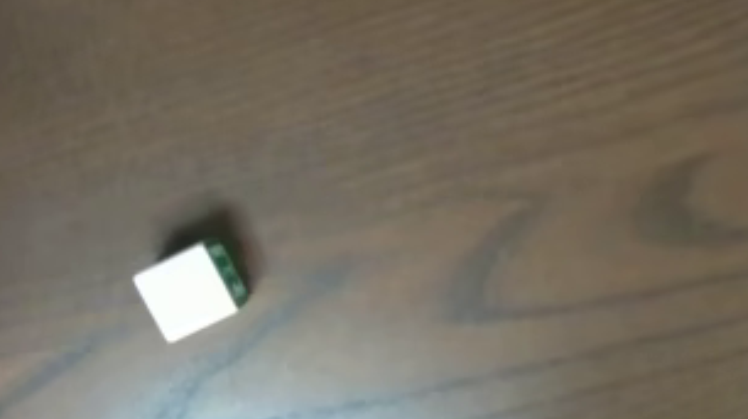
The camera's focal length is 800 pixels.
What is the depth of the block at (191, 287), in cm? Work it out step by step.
Physical size ~ 3.0 cm
Edge pixels: (175, 254), (210, 324)
Apparent size = sqrt((210 - 175)**2 + (324 - 254)**2) = 78 px
Depth = focal length * physical size / apparent size = 800 * 3.0 / 78 = 30.8 cm
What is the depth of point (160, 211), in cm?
33.1
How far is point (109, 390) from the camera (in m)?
0.34
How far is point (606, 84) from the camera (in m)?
0.34
